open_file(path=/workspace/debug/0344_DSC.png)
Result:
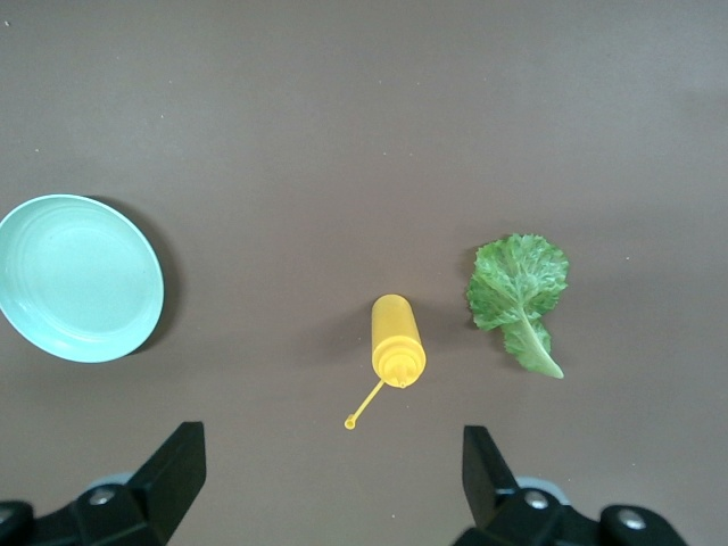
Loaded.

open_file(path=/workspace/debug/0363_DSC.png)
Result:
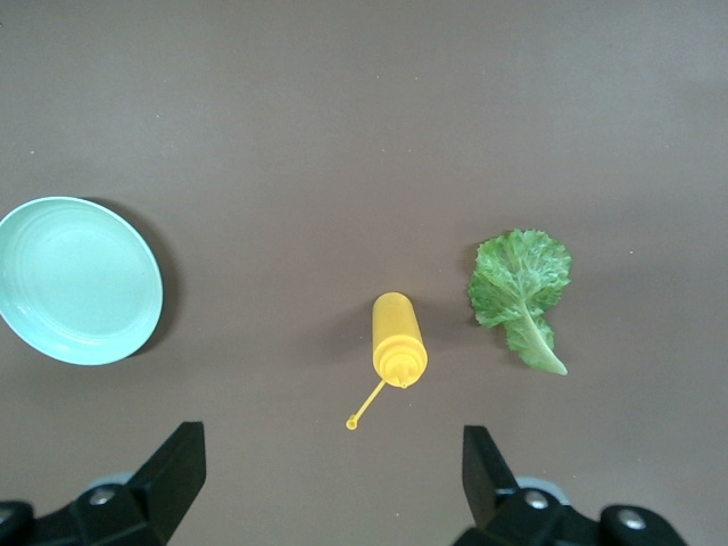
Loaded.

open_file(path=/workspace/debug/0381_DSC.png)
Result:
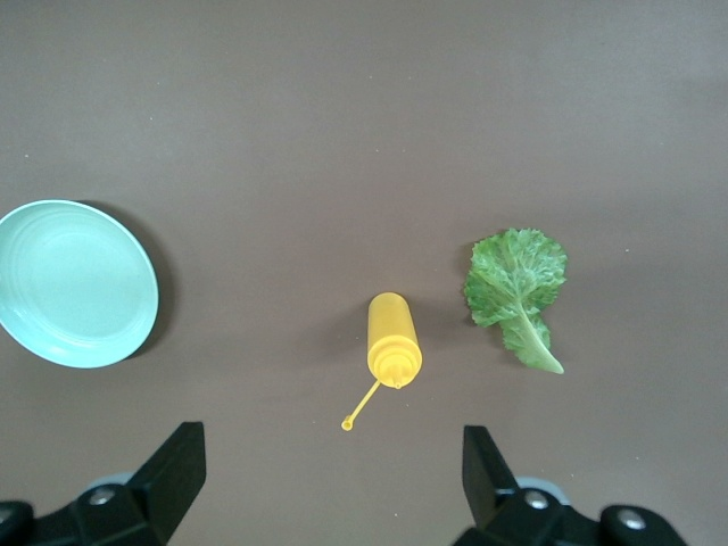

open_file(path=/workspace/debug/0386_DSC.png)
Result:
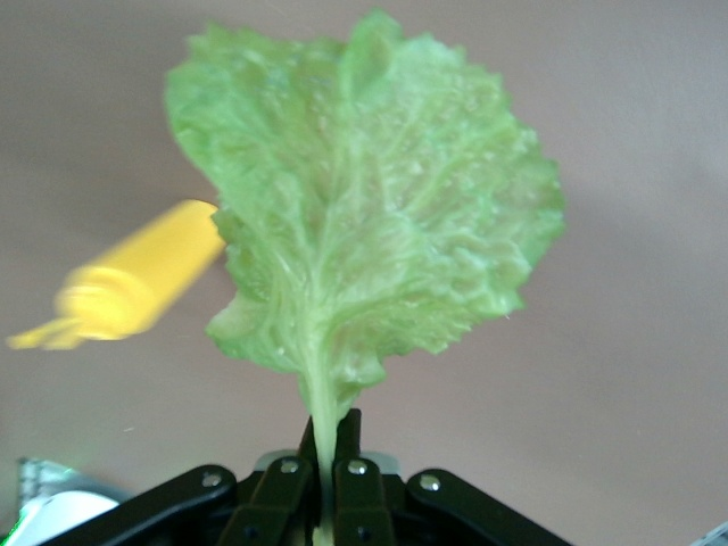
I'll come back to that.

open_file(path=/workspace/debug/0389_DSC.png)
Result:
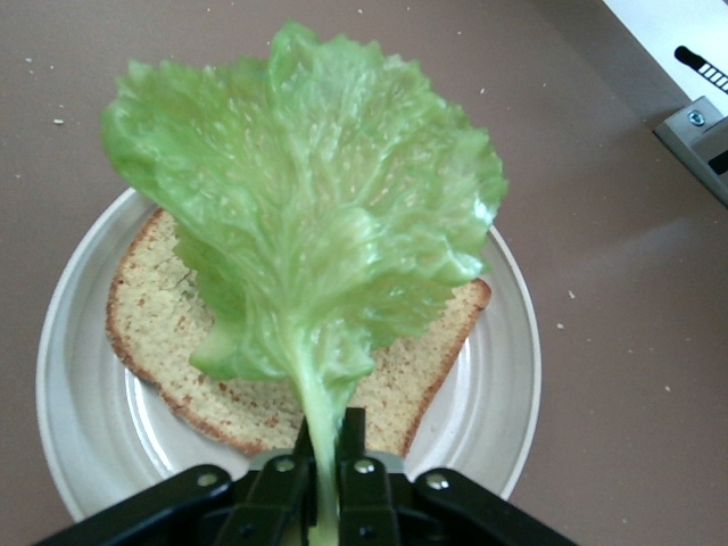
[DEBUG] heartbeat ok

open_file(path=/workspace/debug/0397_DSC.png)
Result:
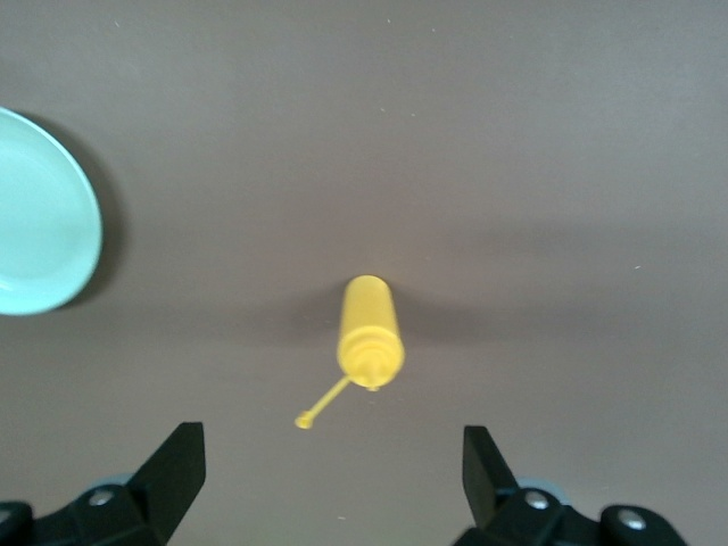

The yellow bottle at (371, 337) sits 12.7 in from the camera.
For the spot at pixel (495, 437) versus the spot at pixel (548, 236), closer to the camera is the spot at pixel (548, 236).
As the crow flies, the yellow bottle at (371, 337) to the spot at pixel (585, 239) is 10.3 in.
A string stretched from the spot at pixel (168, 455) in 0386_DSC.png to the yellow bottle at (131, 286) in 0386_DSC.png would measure 14.2 in.
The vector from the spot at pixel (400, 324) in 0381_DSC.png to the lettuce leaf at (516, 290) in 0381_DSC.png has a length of 6.1 in.
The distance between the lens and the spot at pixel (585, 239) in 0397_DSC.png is 17.4 in.
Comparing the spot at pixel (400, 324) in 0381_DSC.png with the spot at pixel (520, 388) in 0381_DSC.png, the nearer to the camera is the spot at pixel (400, 324) in 0381_DSC.png.
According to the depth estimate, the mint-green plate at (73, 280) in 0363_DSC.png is 20.2 in from the camera.
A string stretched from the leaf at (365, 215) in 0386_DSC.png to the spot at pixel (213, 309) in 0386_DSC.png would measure 12.8 in.
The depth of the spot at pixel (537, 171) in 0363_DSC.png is 18.7 in.
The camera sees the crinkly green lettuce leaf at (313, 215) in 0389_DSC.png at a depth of 4.7 in.
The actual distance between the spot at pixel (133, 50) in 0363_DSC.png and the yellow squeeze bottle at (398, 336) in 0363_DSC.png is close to 15.6 in.
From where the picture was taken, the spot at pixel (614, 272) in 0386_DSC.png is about 14.2 in away.
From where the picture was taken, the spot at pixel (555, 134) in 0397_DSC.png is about 16.2 in away.
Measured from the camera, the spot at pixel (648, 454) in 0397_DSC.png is 20.5 in away.
